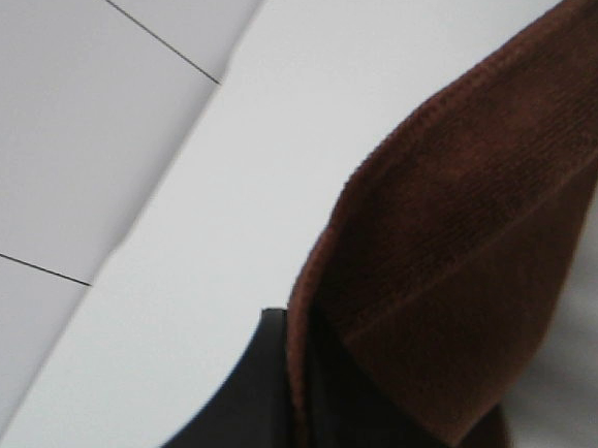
| pixel (x=574, y=422) vs pixel (x=100, y=22) nearer | pixel (x=574, y=422) |
| camera range to pixel (x=165, y=56) (mm) | 609 |
| pixel (x=248, y=117) camera depth (mm) | 608 |
